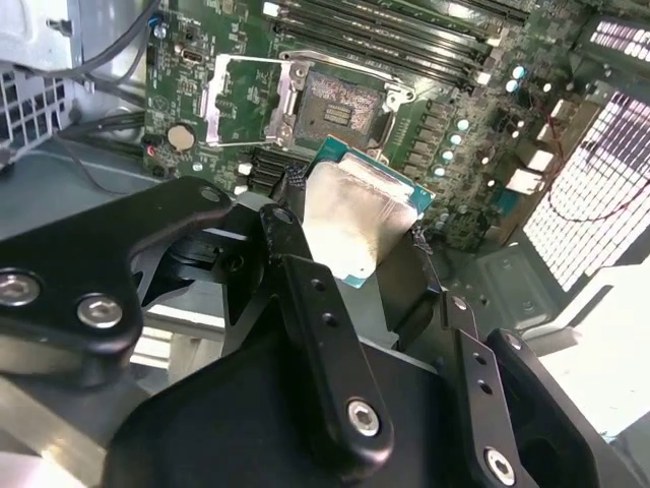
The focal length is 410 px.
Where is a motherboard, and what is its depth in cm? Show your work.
Position in the image: (437, 86)
Endpoints: (146, 125), (539, 125)
Size in pixels = 539 − 146 = 393 px
Real size ≈ 30.2 cm
Depth = focal length × real size ÷ size in pixels = 410 × 30.2 ÷ 393 = 31.5 cm
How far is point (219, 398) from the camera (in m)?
0.061
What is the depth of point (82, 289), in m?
0.062
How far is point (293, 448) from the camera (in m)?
0.059
